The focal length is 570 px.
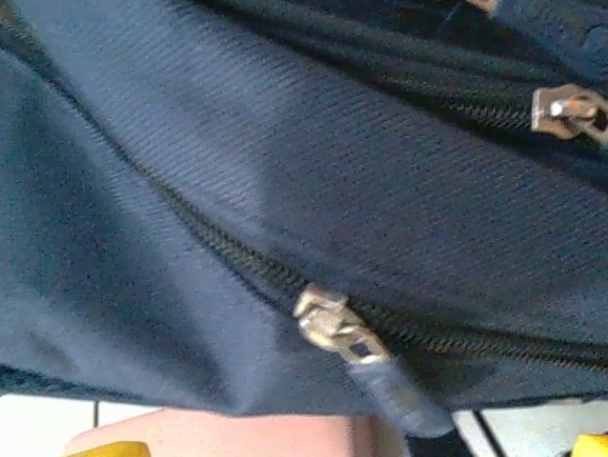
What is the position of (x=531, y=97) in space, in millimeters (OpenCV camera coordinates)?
(43, -25, 105)

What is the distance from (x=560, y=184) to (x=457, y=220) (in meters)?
0.020

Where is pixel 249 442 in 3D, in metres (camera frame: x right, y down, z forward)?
(-0.025, 0.097, 0.253)

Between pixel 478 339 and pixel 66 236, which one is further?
pixel 66 236

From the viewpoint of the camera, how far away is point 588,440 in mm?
81

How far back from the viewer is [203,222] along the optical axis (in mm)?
109

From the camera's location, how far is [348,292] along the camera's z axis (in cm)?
10.4

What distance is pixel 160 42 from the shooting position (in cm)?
9.6

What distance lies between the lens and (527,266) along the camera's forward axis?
0.101 metres

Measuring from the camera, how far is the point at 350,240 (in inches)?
3.93

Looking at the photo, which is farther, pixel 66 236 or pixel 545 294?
pixel 66 236

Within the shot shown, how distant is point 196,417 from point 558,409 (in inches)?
6.61

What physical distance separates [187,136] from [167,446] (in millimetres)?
210

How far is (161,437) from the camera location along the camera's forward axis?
0.891 feet

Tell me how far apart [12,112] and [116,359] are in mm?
65

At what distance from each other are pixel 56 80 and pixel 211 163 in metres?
0.062

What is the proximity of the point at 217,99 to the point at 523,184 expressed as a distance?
55mm

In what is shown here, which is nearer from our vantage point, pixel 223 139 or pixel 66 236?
pixel 223 139

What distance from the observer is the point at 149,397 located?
0.421 feet

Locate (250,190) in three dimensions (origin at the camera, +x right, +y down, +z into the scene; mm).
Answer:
(-9, -6, 99)

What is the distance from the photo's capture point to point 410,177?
9.8cm
